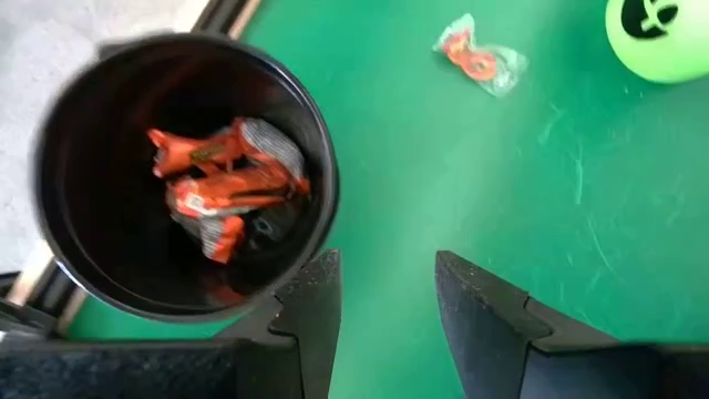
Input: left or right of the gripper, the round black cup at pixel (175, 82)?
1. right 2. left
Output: 2. left
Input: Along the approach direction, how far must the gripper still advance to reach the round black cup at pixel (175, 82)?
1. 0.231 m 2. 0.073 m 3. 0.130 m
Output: 3. 0.130 m
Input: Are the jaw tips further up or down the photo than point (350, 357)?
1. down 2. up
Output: 2. up
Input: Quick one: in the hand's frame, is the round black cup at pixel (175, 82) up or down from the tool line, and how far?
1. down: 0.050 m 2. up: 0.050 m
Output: 2. up: 0.050 m
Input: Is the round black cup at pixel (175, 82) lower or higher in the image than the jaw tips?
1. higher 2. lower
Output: 1. higher
